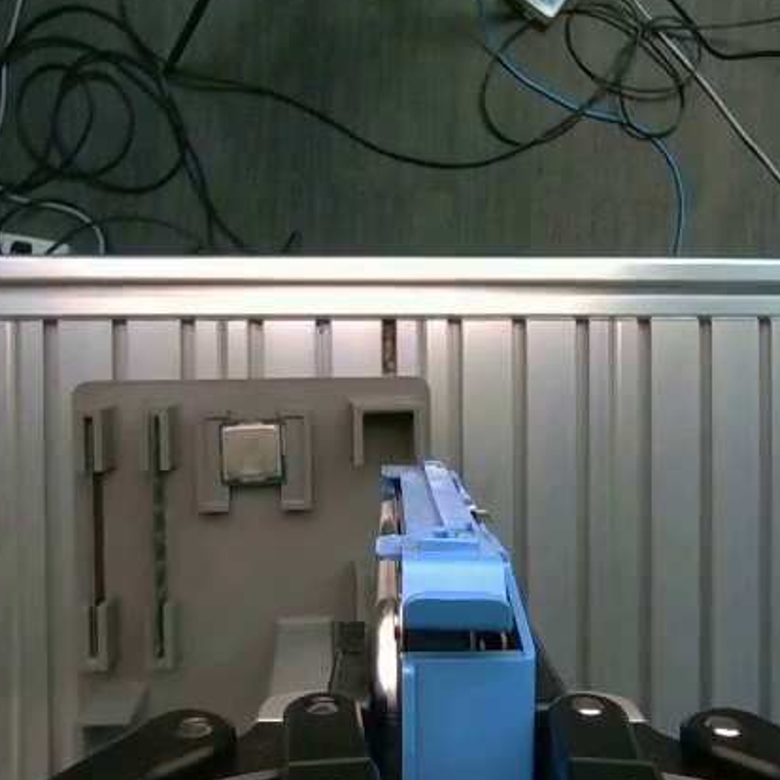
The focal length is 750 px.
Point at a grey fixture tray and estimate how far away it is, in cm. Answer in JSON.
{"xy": [170, 556], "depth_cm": 43.1}
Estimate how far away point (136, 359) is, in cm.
44.0
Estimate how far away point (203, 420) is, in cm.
42.6
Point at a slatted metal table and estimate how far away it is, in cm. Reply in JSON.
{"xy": [737, 476], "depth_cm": 47.2}
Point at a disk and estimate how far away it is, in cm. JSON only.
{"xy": [452, 637], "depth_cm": 12.0}
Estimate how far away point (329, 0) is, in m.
1.297
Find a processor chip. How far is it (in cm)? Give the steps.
Pixel: (248, 456)
Edge pixels: (221, 453), (282, 453)
Apparent size = 282 − 221 = 61 px
Physical size ≈ 3.4 cm
Distance = focal length × physical size / apparent size = 750 × 3.4 / 61 = 41.8 cm
